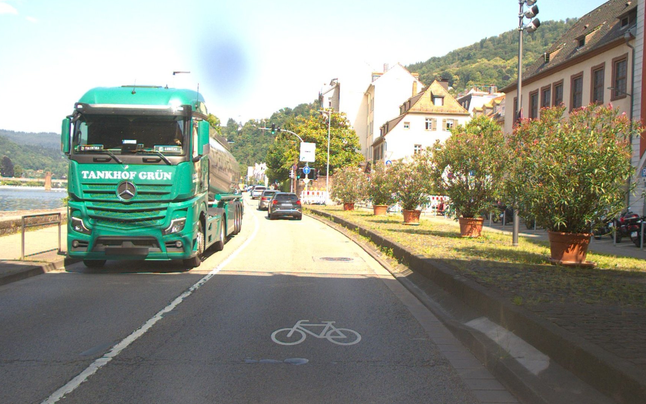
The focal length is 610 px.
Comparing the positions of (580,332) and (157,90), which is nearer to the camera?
(580,332)

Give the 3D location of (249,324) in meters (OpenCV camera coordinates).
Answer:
(-0.89, 1.42, 7.51)

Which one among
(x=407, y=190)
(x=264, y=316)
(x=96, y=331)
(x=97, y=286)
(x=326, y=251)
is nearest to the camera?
(x=96, y=331)

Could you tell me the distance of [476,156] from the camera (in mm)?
17468

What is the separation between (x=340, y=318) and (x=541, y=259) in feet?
18.4

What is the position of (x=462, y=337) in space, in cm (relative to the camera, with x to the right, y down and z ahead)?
(154, 142, 672)

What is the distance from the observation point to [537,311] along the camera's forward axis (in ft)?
20.0

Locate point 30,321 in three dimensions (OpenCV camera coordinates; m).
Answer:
(-3.63, 1.41, 7.67)

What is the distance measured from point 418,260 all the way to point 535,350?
21.3 feet

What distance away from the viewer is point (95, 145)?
13116mm

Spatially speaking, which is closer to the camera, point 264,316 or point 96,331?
point 96,331

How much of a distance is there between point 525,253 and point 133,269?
27.9ft

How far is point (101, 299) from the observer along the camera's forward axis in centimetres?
919

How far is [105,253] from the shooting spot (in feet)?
39.6

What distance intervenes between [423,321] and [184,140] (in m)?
7.49

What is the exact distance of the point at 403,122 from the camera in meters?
70.4

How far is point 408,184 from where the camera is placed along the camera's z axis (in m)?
25.2

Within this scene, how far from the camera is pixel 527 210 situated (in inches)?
464

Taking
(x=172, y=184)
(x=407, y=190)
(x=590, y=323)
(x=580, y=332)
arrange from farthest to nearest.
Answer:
(x=407, y=190)
(x=172, y=184)
(x=590, y=323)
(x=580, y=332)

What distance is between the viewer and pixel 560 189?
11.4 metres

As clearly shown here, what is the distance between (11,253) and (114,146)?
366 cm

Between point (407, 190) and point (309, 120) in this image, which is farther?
point (309, 120)

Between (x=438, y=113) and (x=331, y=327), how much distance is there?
65.6 m
